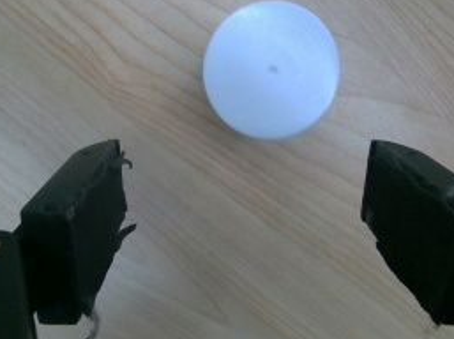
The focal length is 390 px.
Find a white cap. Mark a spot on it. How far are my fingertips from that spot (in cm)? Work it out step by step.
Where the fingertips would meet: at (243, 166), depth ~ 11.2 cm
White cap: at (272, 69), depth ~ 11.0 cm
Forward = object depth - fingertip depth = 11.0 - 11.2 = -0.2 cm
Right of the fingertips ~ 0.8 cm
Down from the fingertips ~ -2.8 cm
Total distance = sqrt(forward**2 + right**2 + down**2) = sqrt((-0.2)**2 + 0.8**2 + (-2.8)**2) = 2.9 cm
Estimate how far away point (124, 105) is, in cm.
16.3
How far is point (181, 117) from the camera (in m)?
0.165
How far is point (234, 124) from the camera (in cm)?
11.2
